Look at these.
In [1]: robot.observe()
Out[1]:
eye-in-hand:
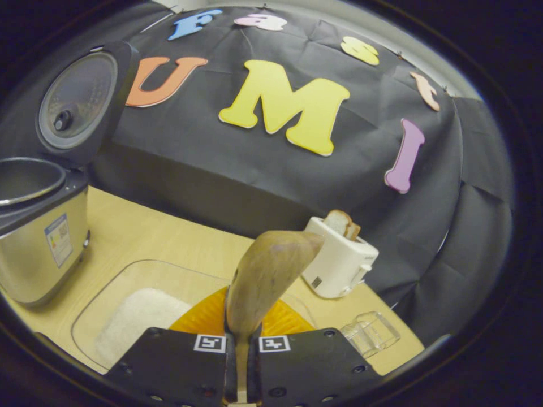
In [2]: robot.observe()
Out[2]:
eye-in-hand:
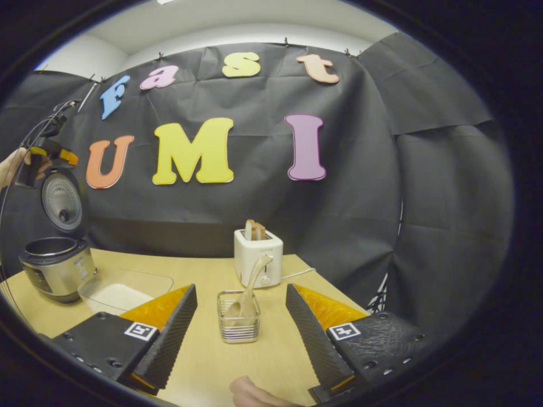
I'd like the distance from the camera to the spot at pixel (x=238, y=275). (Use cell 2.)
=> 558 mm
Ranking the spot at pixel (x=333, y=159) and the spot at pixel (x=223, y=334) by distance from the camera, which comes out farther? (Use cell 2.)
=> the spot at pixel (x=333, y=159)
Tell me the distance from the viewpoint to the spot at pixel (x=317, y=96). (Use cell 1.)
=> 500 mm
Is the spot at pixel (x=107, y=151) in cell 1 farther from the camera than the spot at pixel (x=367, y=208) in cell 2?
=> no
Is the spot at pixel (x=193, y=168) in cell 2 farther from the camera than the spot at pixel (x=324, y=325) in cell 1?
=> yes
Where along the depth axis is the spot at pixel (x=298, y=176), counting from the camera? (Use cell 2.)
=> 726 mm
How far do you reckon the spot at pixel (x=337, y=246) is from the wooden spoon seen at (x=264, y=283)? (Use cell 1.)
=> 360 mm
